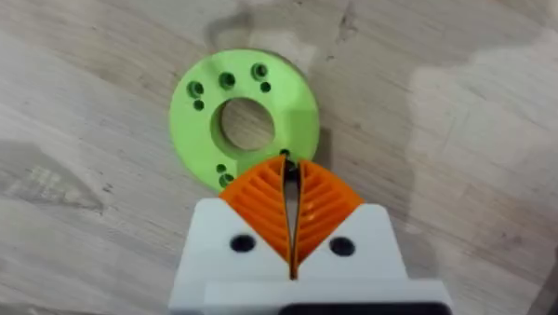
The z-distance from the camera to the lime-green disc at (245, 121) is 8.6 inches.
The z-distance from the camera to pixel (336, 26) is 7.8 inches.
Looking through the camera, pixel (177, 267) is about 10.3 inches away.
In the real scene, the lime-green disc at (245, 121) and pixel (348, 149) are separated by 2.7 inches, point to point.
In the depth comparison of pixel (524, 144) and pixel (116, 292), the closer one is pixel (524, 144).
